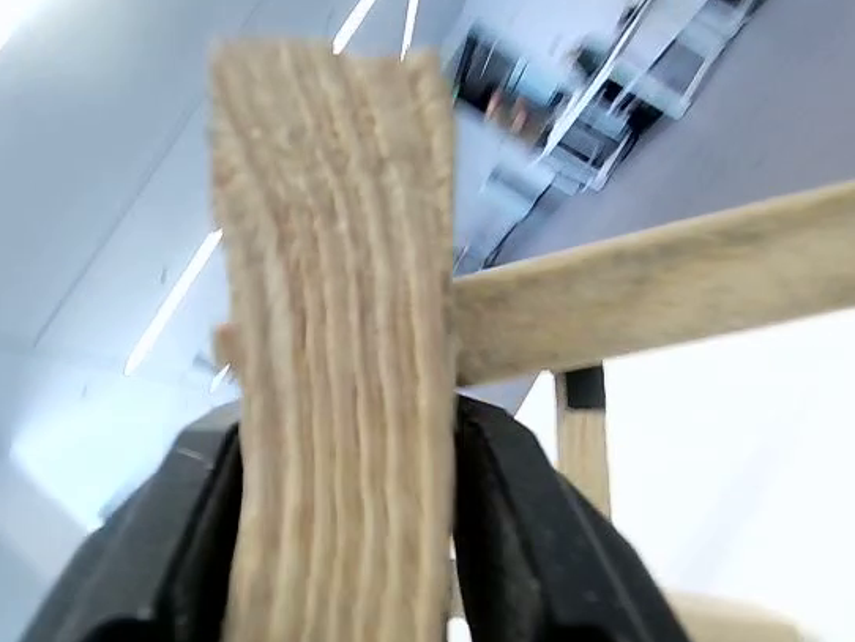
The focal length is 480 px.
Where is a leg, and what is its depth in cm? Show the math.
Position in the image: (649, 284)
Opposite edges: (652, 227), (678, 343)
Span in the image = sqrt((678 - 652)**2 + (343 - 227)**2) = 119 px
Actual span ~ 2.2 cm
Distance from the camera = focal length * actual span / span in the image = 480 * 2.2 / 119 = 8.9 cm
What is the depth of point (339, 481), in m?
0.07
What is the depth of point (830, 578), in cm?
23.3
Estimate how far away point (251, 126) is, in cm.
7.8
